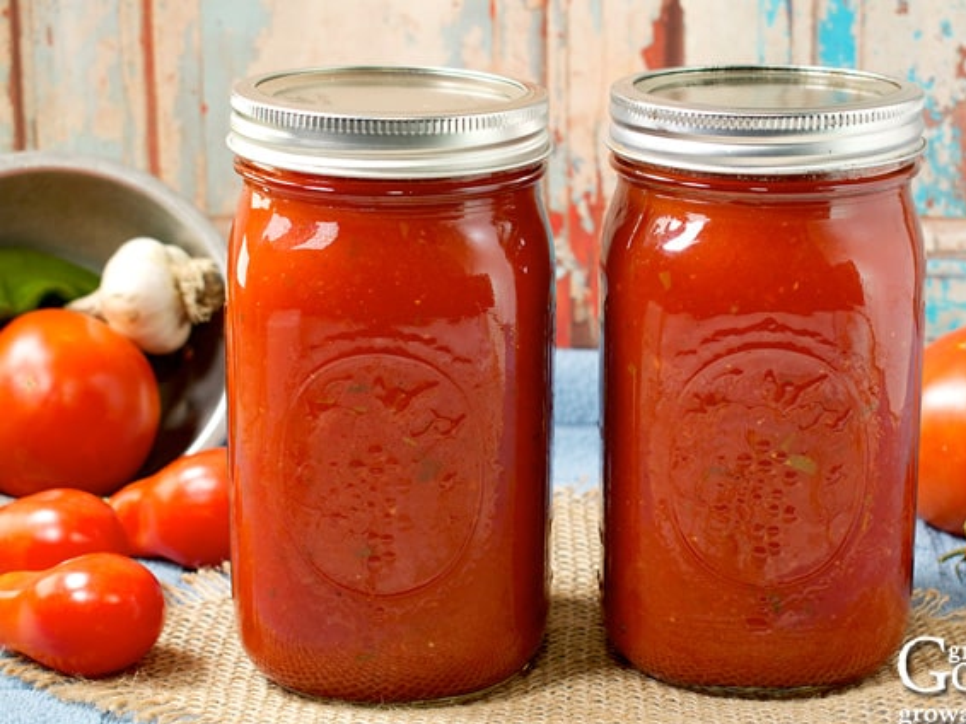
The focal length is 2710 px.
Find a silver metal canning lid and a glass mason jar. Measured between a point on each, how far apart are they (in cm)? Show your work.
Silver metal canning lid: at (388, 122), depth ≈ 74.7 cm
Glass mason jar: at (389, 381), depth ≈ 76.8 cm
Offset across the image ≈ 7.2 cm
Depth offset = 76.8 - 74.7 = 2.1 cm
Straight-line distance = √(offset across the image² + depth offset²) = √(7.2² + 2.1²) = 7.5 cm
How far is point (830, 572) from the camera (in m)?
0.799
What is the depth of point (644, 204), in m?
0.787
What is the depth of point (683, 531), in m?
0.795
